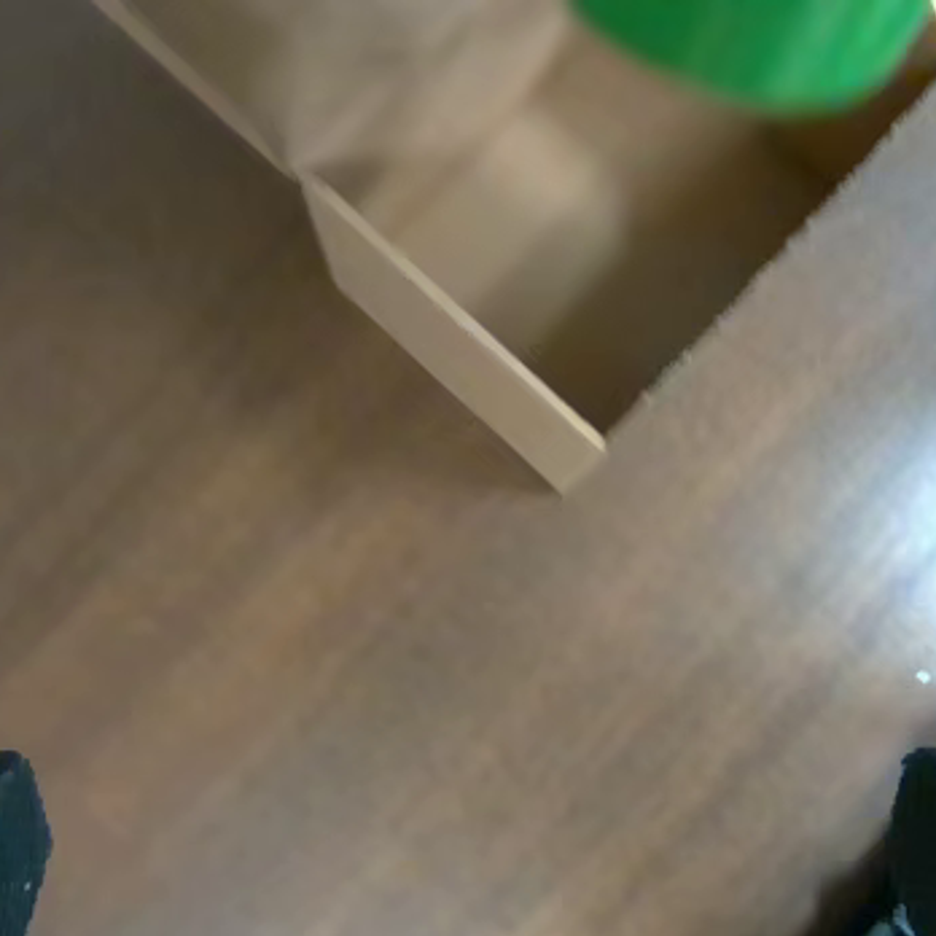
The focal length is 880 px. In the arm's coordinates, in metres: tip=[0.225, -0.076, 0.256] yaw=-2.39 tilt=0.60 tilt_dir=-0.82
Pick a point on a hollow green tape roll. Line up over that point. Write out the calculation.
Hollow green tape roll: pixel (789, 55)
Going straight down, the gripper lands at: (470, 659)
Offset right in the image ≈ 0.062 m
Offset up in the image ≈ 0.131 m
Image right, in the arm's axes = (cos(yaw), sin(yaw)) = (cos(-2.39), sin(-2.39)) = (-0.731, -0.683)
Image up, in the arm's axes = (-sin(yaw), cos(yaw)) = (0.683, -0.731)
Move = offset right × image right + offset up × image up = 0.062 × (-0.731, -0.683) + 0.131 × (0.683, -0.731) = (0.044, -0.138) m
New position = tip + move = (0.225, -0.076) + (0.044, -0.138) = (0.269, -0.214) m
Length of the move = √(0.044² + (-0.138)²) = 0.145 m
Lined up before the move (within 0.02 m)? 0.145 ≥ 0.02, so no
